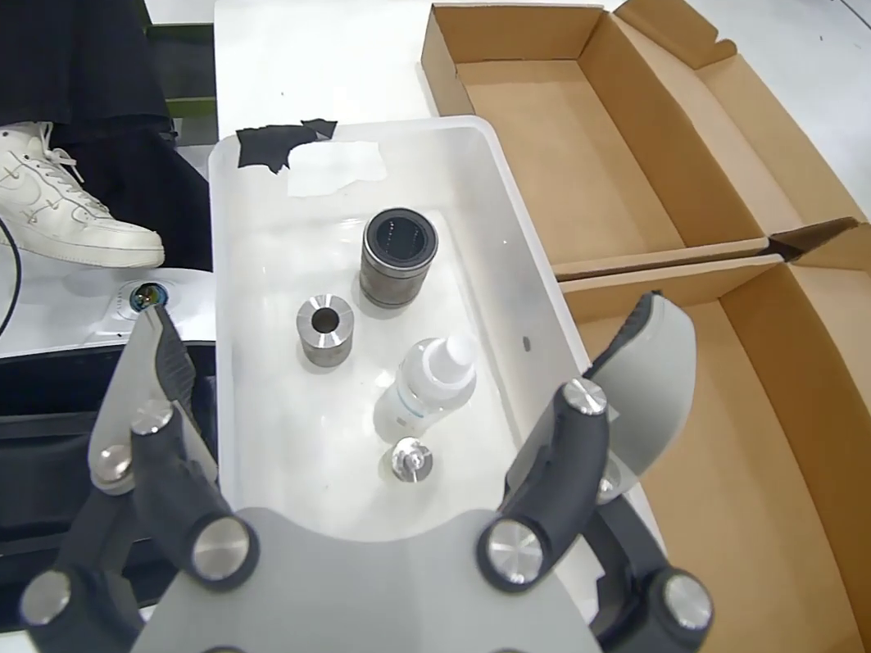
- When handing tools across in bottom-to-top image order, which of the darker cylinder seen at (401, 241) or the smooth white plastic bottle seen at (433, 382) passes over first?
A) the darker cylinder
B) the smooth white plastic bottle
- B
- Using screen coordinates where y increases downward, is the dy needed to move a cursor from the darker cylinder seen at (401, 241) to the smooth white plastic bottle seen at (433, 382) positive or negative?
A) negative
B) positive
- B
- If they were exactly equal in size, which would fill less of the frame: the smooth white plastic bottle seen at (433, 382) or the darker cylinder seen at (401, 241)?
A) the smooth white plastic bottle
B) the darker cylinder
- B
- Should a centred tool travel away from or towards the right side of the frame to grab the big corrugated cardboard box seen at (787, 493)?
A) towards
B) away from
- A
